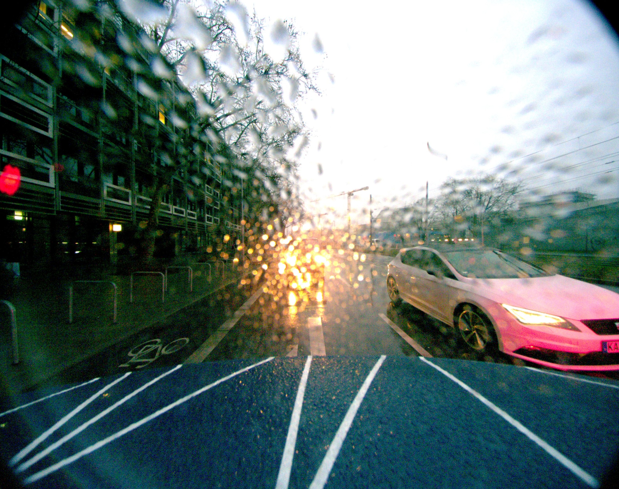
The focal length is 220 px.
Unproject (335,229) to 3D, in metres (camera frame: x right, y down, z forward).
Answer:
(7.85, -5.35, 68.05)

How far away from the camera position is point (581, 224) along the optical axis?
1293 inches

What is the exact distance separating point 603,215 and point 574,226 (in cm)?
360

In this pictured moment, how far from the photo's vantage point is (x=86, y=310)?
568cm

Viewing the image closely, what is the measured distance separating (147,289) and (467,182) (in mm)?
82690

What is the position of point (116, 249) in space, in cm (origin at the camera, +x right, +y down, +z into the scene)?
(-1462, 19, 1637)

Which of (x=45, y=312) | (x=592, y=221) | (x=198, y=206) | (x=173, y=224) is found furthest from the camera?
(x=592, y=221)

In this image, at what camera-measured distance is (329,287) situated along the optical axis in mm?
8313

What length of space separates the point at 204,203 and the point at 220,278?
67.9ft

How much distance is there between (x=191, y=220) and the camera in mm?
26797

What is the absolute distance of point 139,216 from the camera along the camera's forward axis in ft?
59.6

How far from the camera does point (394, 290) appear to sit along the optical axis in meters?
5.47

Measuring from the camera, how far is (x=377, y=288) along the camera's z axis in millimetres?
7700

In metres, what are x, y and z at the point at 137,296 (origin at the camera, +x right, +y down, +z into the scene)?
(-5.79, 1.65, 7.29)

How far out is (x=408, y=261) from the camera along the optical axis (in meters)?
5.09

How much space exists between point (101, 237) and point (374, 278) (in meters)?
23.9

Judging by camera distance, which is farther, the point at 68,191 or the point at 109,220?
the point at 109,220

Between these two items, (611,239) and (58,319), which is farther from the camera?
(611,239)

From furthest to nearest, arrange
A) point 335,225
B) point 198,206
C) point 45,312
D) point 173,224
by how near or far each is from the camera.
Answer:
point 335,225, point 198,206, point 173,224, point 45,312

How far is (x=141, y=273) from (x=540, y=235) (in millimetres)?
56961

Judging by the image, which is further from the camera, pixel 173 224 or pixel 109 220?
pixel 173 224

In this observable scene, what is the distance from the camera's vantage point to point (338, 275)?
11.0 m

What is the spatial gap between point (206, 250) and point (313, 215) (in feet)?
120
